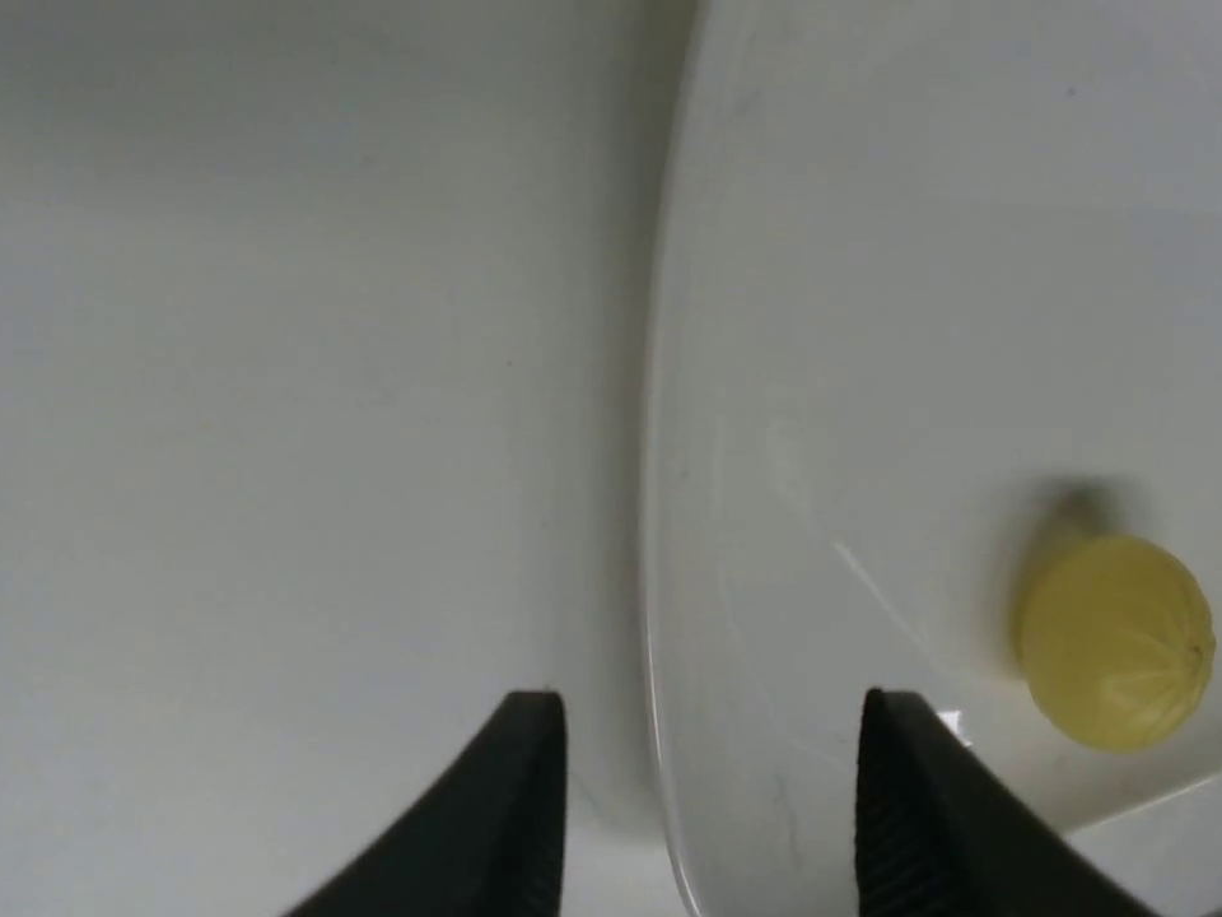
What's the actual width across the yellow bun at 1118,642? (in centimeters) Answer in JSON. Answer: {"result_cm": 4.9}
